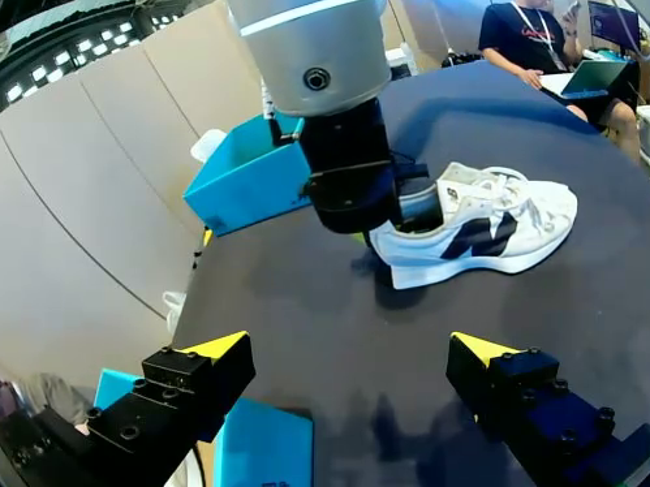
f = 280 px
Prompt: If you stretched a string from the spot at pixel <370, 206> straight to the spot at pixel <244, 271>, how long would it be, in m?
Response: 0.388 meters

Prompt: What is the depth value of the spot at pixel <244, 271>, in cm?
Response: 52.1 centimeters

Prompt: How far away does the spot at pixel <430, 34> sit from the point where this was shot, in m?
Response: 1.578 meters

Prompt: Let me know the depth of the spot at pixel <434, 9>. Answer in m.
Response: 1.346 meters

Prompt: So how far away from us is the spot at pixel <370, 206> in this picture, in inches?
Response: 7.6 inches

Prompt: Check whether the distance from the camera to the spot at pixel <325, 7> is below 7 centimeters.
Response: nope

